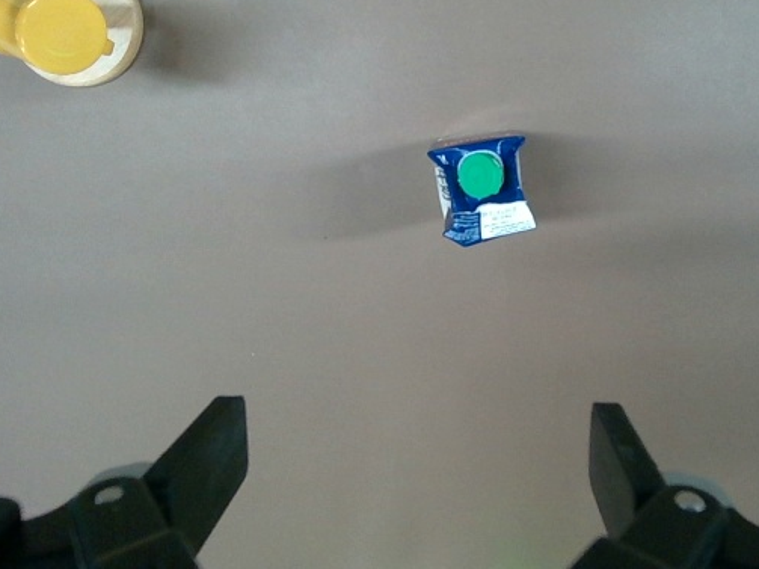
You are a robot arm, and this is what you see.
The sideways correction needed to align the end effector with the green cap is 26 millimeters right.
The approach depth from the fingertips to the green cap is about 246 millimeters.
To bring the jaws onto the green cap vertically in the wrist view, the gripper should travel 71 millimeters up.
